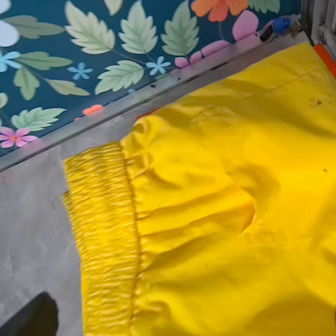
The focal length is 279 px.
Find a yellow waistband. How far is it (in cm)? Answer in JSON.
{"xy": [104, 216], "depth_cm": 24.6}
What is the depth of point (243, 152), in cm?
24.4
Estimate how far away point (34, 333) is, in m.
0.086
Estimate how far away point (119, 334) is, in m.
0.225
